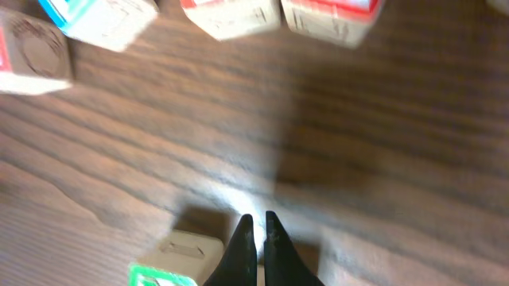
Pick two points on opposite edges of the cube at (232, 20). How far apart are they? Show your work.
True size ≈ 3.5 cm
Edge pixels: (191, 20), (280, 20)
Apparent size = 280 − 191 = 89 px
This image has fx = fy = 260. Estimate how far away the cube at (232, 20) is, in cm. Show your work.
Depth = focal length × true size / apparent size = 260 × 3.5 / 89 = 10.2 cm
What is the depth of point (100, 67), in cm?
13.0
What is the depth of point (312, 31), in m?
0.100
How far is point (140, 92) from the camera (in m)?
0.127
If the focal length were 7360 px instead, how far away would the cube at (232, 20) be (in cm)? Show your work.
Depth = focal length × true size / apparent size = 7360 × 3.5 / 89 = 289.4 cm
